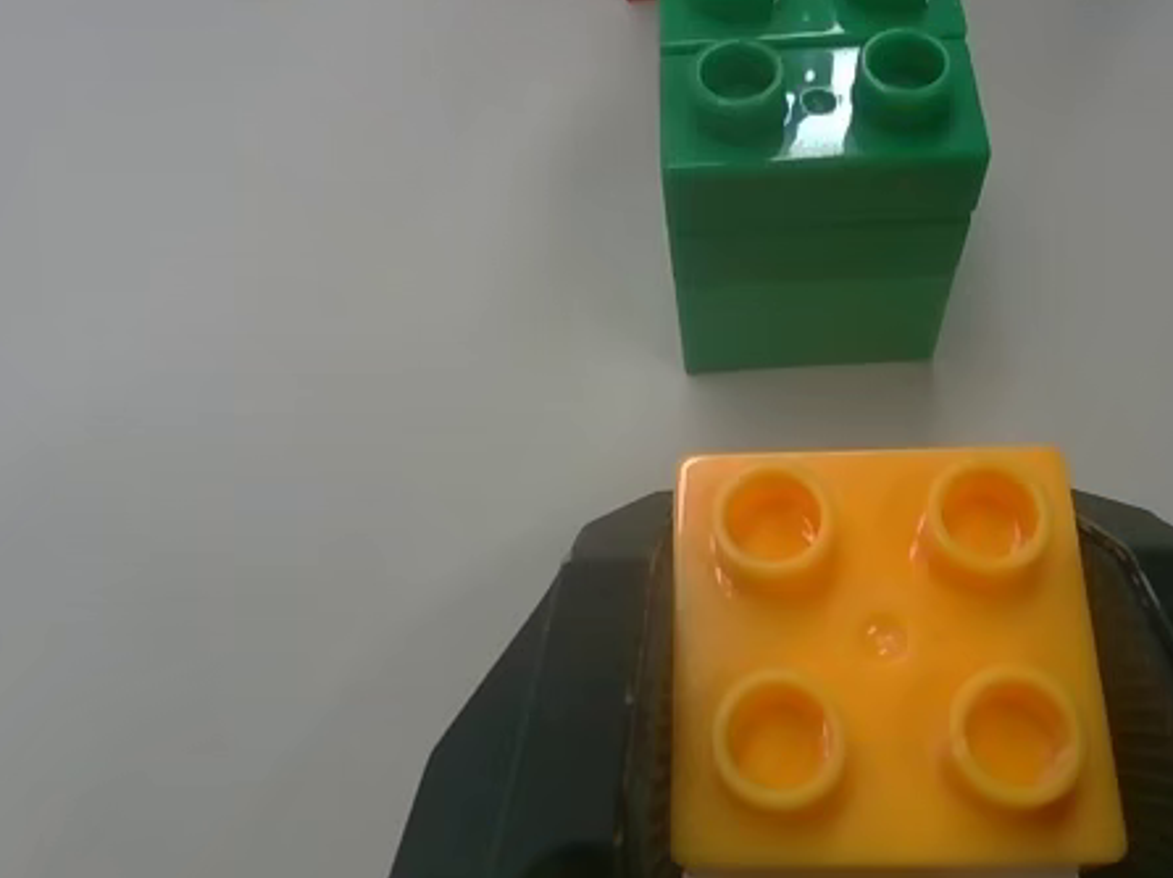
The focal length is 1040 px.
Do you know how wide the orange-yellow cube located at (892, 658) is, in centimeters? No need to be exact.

3

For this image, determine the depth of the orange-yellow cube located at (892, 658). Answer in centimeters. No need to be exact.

8

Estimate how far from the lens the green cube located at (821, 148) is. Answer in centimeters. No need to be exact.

10

